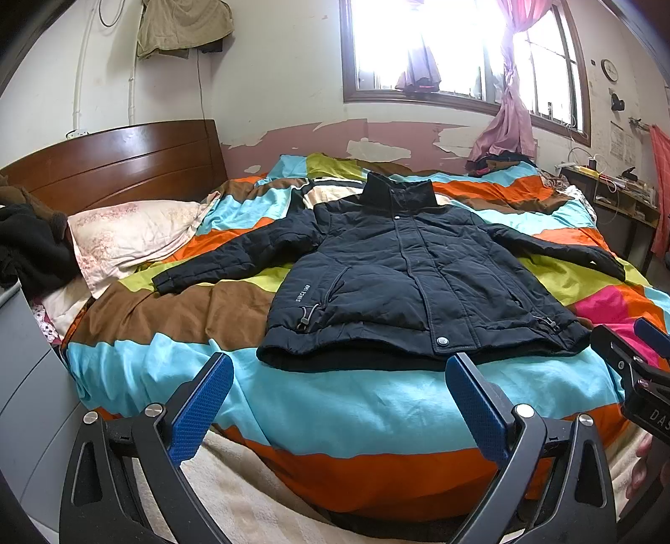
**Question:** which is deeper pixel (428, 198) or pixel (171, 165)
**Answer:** pixel (171, 165)

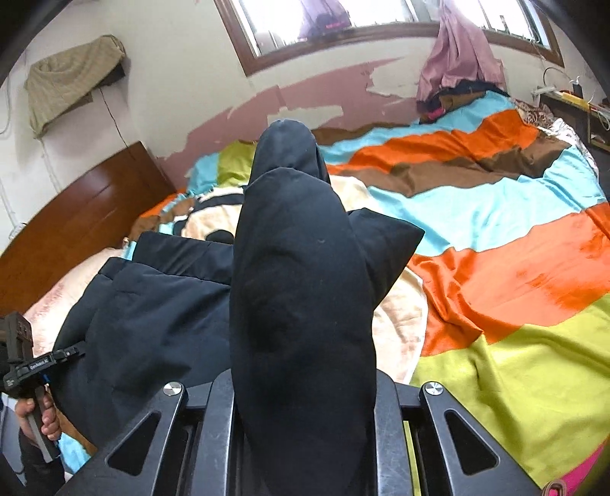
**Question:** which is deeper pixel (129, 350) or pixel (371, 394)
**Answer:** pixel (129, 350)

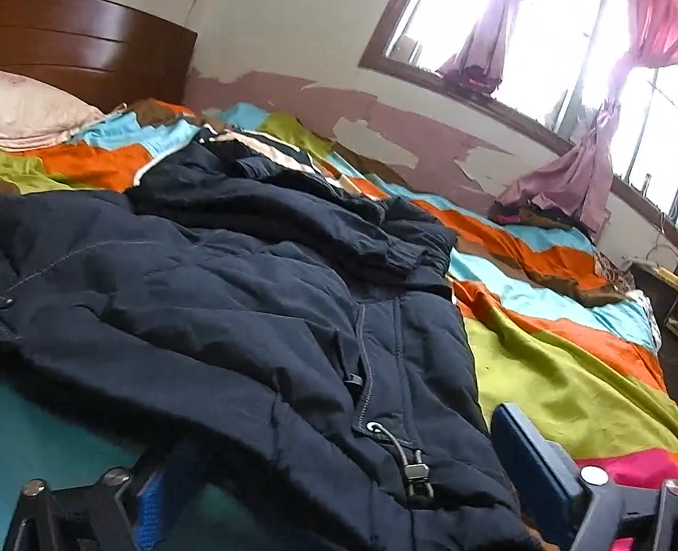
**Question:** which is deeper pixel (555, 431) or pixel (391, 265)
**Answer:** pixel (391, 265)

